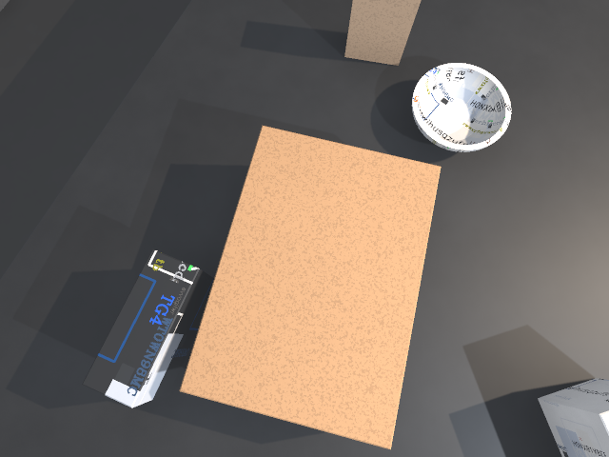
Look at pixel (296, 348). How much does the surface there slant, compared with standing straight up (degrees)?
90

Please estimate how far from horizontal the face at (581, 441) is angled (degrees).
90

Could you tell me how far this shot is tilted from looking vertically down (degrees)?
15

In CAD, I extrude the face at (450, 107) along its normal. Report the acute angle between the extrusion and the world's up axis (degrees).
0

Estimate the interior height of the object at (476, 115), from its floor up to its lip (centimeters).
2

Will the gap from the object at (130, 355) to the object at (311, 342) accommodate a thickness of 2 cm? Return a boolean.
false

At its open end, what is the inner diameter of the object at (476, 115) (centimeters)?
7

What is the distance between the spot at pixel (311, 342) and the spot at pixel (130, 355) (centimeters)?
11

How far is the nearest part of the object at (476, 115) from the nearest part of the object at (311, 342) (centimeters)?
4

